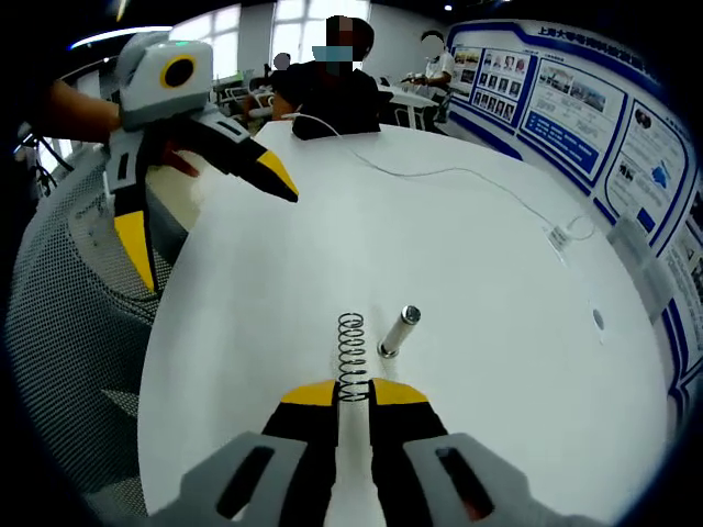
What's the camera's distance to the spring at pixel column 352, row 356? 16.6 cm
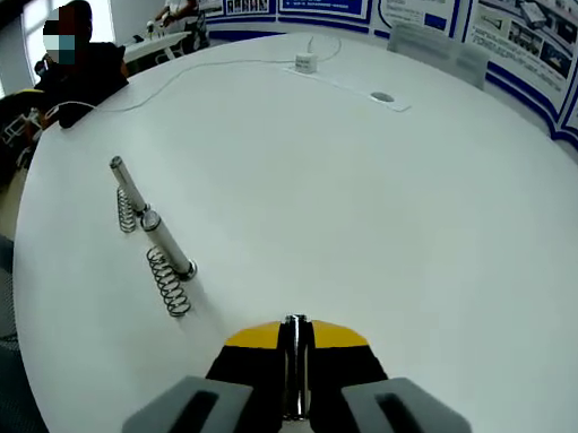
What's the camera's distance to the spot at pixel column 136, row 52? 130.9 cm
